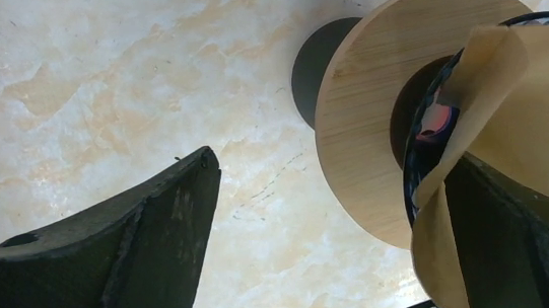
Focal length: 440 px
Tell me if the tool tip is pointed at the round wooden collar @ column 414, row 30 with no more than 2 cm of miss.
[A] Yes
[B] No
B
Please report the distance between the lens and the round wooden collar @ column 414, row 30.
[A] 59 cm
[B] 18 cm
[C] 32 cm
B
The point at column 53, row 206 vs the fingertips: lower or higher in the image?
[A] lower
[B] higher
A
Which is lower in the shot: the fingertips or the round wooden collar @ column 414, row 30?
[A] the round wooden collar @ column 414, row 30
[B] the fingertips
B
